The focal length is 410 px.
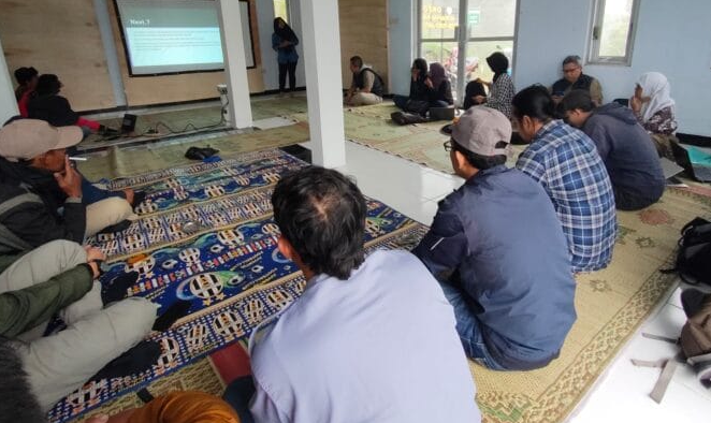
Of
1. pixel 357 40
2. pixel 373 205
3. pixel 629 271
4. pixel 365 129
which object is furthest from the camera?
pixel 357 40

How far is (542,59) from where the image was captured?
17.3 ft

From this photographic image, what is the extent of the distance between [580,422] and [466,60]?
6.14m

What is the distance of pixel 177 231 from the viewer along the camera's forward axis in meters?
2.64

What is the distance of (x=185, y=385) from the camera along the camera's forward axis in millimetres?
1478

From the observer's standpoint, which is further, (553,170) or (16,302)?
(553,170)

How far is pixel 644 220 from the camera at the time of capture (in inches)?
99.7

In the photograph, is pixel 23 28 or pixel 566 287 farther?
pixel 23 28

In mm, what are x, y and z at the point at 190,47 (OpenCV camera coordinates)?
(-2927, -2925, 7502)

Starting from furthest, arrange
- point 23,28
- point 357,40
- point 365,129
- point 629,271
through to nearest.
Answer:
1. point 357,40
2. point 23,28
3. point 365,129
4. point 629,271

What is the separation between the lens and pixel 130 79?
706 centimetres

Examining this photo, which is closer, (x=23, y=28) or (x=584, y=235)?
(x=584, y=235)

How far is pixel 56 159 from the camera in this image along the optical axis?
210cm

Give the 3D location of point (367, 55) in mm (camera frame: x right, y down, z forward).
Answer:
(254, -3052, 8039)

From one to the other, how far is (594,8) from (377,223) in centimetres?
408

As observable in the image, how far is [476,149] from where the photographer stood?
1384 millimetres

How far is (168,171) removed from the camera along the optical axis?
149 inches

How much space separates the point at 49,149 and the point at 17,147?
0.15 metres

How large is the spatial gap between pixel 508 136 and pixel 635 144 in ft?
4.95

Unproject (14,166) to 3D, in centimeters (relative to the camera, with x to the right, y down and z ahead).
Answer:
(-150, -20, 189)

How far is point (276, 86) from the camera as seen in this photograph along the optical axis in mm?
8722

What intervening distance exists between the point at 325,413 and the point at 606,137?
241cm

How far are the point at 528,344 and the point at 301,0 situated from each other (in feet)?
10.4
